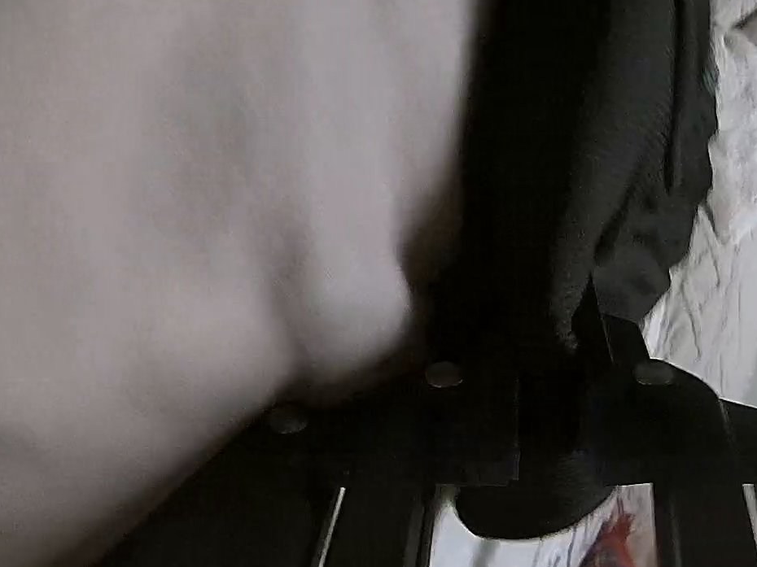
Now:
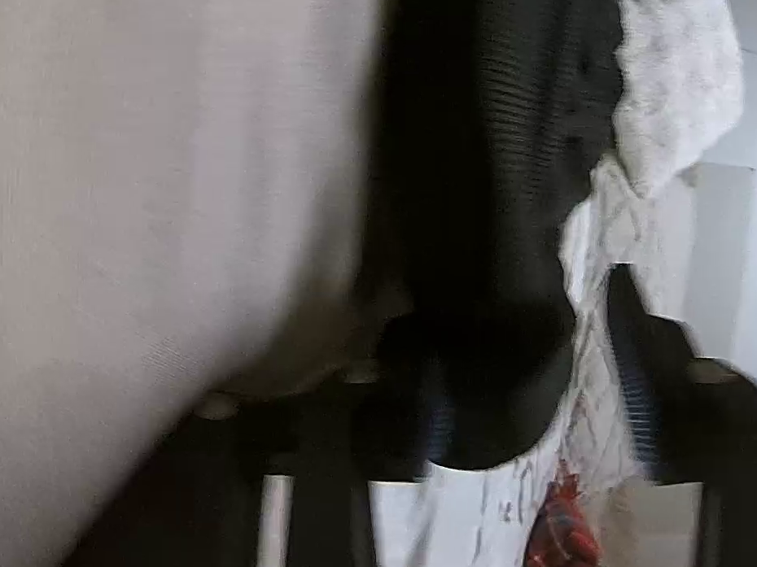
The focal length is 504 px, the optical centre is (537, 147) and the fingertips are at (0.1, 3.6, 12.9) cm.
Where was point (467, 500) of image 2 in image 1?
out of view
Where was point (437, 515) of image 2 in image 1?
out of view
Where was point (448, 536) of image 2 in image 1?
out of view
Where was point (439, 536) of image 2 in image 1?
out of view
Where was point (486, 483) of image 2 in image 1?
[538, 551]
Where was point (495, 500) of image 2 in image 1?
[545, 560]
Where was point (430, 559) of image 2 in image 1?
out of view
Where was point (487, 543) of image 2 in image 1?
out of view
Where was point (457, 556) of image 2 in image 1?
out of view
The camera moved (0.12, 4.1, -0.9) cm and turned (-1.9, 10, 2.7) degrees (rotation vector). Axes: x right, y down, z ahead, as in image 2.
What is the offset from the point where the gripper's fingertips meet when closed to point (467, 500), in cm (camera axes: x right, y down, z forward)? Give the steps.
In image 1: out of view, so can't triangulate
Depth ≈ 20.6 cm
Right of the camera ≈ -3.5 cm
Down from the camera ≈ 17.8 cm
From the fingertips = (right, down, depth) − fingertips = (-3.5, 17.8, 20.6) − (0.1, 3.6, 12.9) = (-3.6, 14.2, 7.7) cm
Between the fingers? no
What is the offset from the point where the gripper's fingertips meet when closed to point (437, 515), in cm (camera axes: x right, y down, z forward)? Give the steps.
In image 1: out of view, so can't triangulate
Depth ≈ 16.0 cm
Right of the camera ≈ -4.0 cm
Down from the camera ≈ 14.8 cm
From the fingertips = (right, down, depth) − fingertips = (-4.0, 14.8, 16.0) − (0.1, 3.6, 12.9) = (-4.1, 11.2, 3.1) cm
Between the fingers? no
